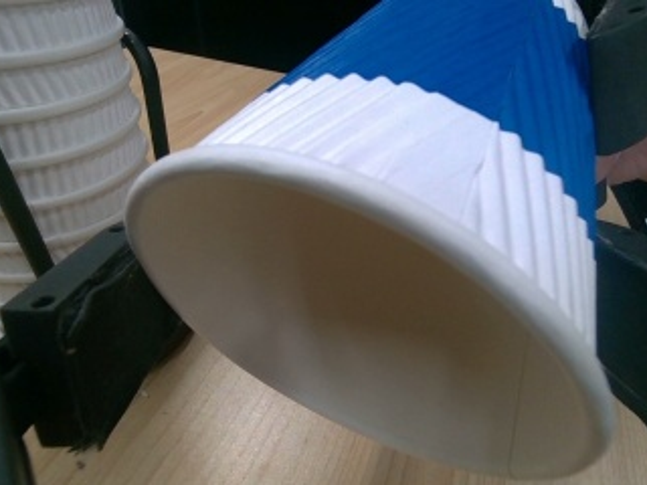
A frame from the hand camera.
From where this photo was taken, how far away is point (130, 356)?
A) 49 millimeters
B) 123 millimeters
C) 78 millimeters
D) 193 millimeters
C
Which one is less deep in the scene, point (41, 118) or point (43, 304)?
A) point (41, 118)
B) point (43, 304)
B
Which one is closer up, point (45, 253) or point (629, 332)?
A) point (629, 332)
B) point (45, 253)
A
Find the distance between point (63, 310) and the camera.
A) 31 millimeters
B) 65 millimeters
B
